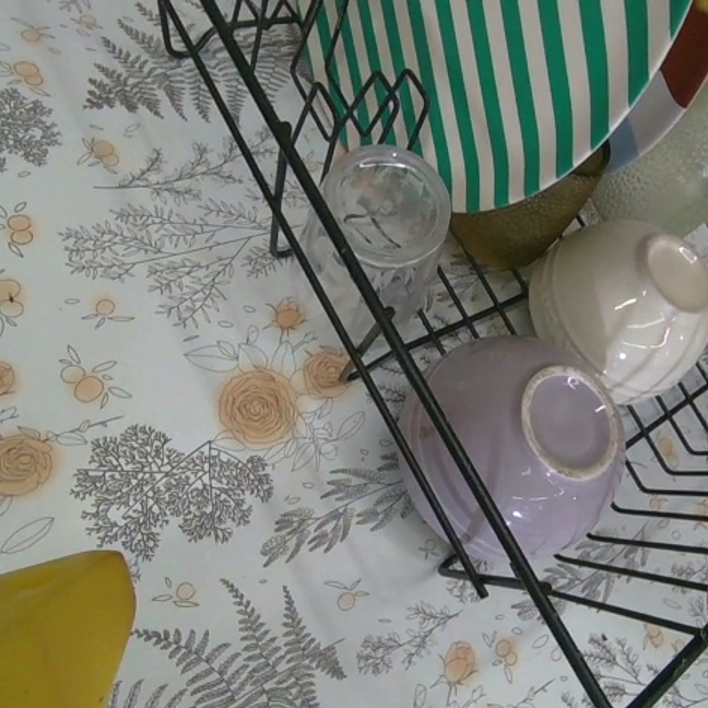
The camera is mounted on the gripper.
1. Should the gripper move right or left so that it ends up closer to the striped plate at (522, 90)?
right
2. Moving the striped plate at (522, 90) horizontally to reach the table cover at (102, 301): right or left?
left
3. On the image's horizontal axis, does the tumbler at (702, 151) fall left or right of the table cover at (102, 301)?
right
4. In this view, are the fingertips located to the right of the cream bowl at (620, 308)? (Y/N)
N
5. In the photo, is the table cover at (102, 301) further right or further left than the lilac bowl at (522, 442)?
left
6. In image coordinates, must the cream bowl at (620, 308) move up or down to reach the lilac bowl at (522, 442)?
down
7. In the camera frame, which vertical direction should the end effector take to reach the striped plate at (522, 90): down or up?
up
